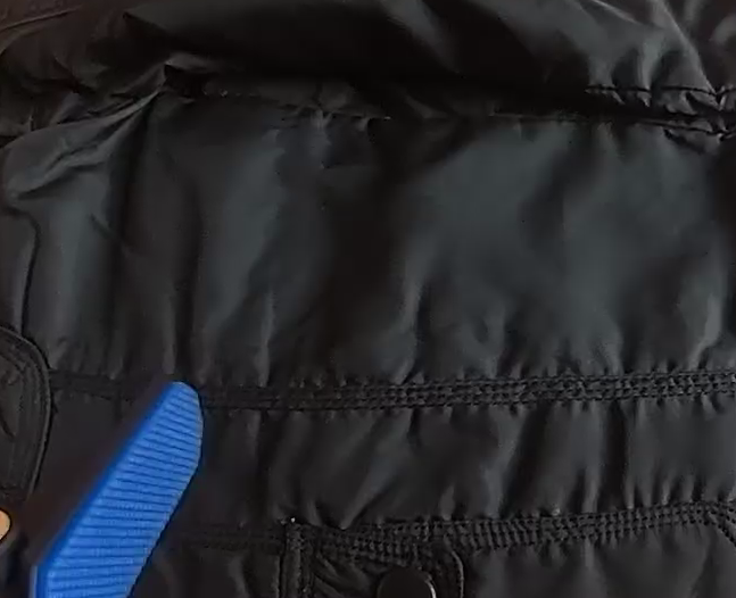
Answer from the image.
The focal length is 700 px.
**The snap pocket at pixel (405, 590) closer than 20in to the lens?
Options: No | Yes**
Yes

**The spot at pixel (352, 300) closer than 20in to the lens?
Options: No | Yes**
Yes

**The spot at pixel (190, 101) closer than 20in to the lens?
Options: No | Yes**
Yes

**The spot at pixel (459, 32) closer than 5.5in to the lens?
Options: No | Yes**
No

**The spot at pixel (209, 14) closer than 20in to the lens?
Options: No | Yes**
Yes

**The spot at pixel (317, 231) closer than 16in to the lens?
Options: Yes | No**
Yes

